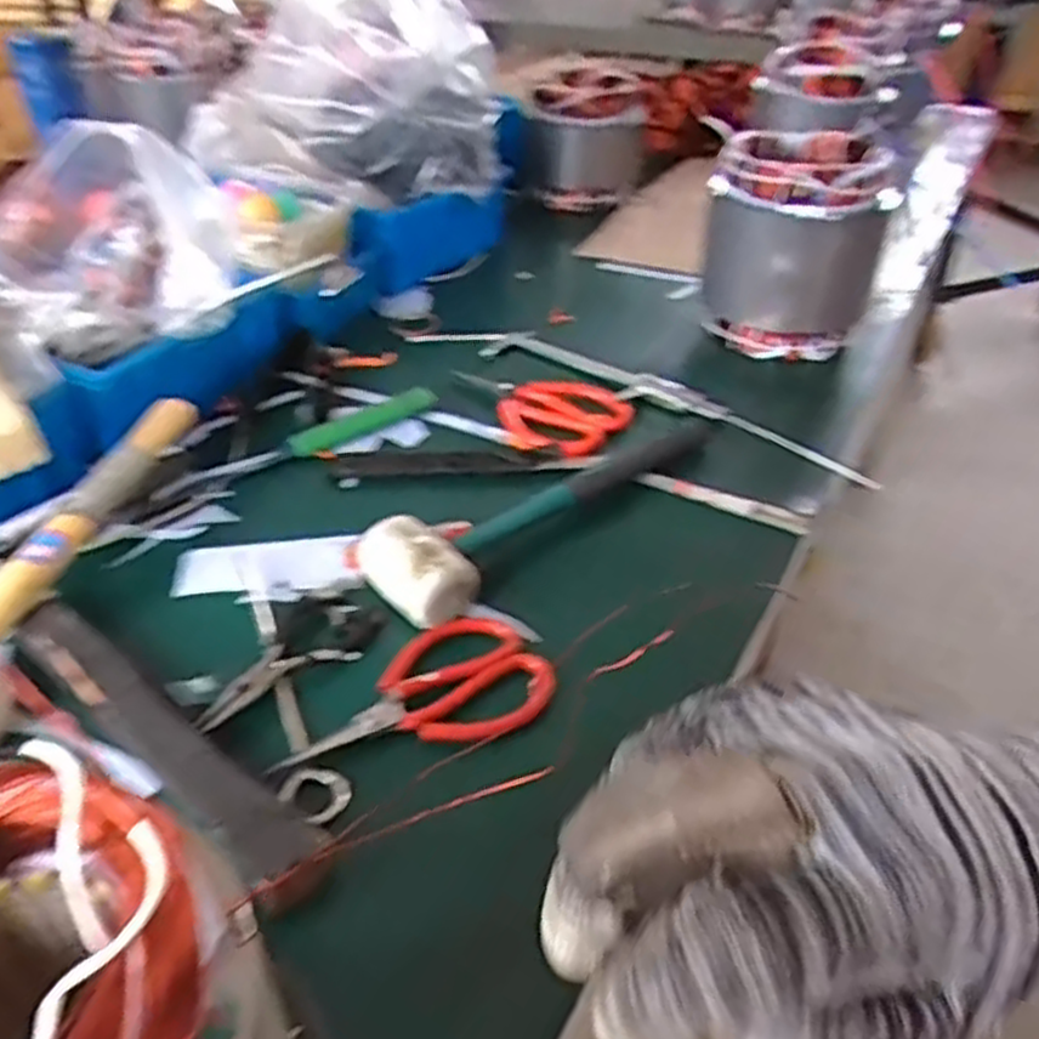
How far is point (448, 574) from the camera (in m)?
0.62
